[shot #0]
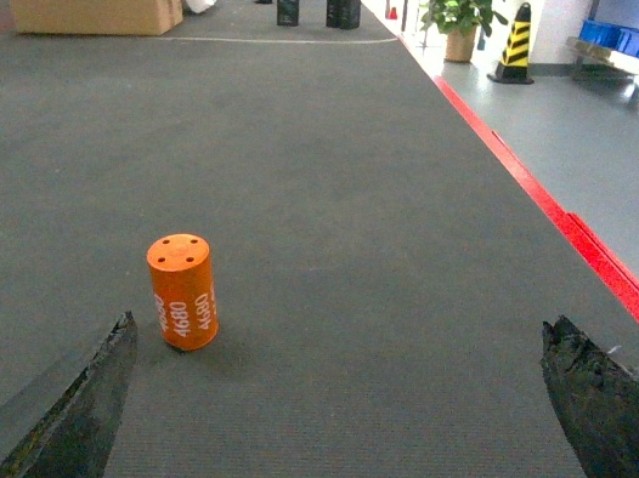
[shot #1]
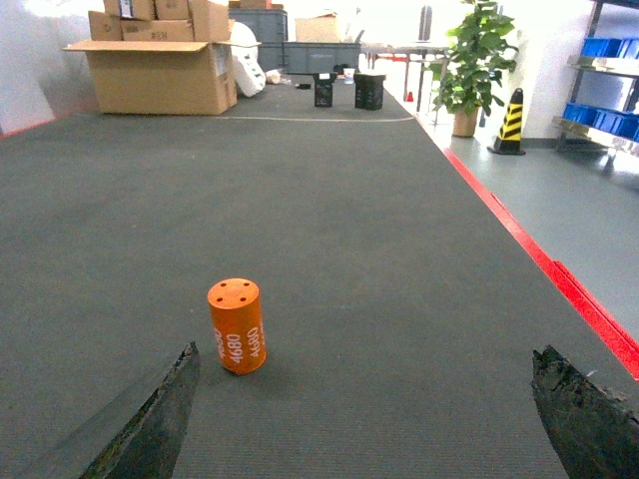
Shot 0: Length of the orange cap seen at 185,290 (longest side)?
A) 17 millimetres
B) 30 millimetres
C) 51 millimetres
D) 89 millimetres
D)
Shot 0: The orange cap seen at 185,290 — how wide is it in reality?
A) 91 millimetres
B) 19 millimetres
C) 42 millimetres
C)
